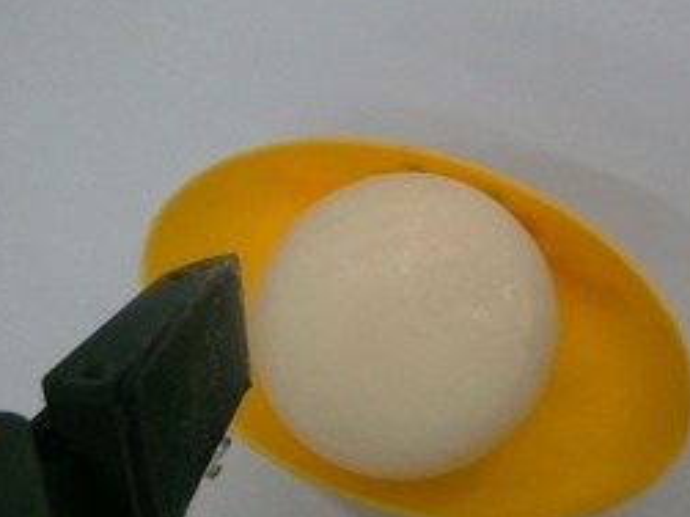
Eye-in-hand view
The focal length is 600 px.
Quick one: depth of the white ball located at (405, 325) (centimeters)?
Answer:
12.0 cm
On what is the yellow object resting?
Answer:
The yellow object is resting on a plain, pale surface.
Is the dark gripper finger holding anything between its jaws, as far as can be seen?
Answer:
Nothing is visibly held
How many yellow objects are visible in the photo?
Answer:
There is one yellow object visible.
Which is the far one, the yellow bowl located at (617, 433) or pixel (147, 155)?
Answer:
pixel (147, 155)
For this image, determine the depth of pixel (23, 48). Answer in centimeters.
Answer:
27.7 cm
